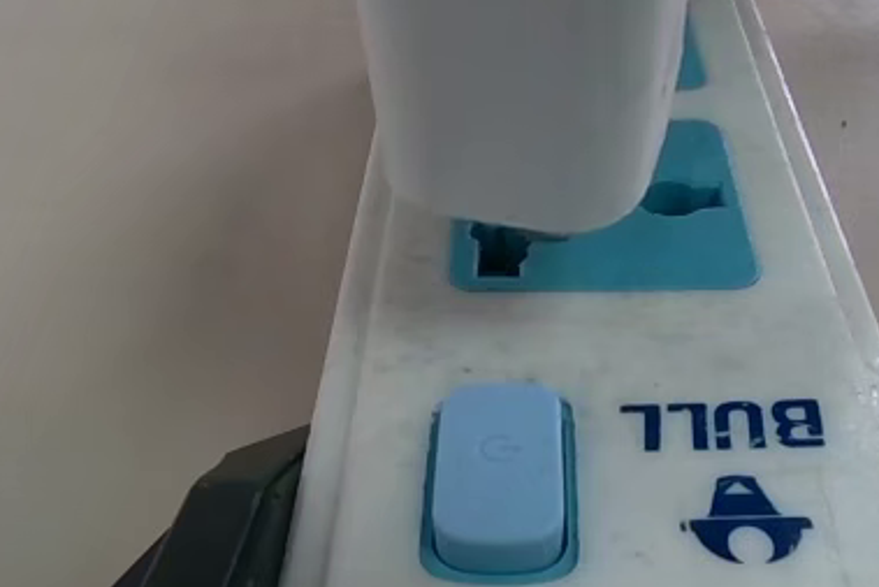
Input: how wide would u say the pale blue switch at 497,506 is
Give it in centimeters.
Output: 1.2
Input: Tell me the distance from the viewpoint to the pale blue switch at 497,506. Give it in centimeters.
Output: 7.7
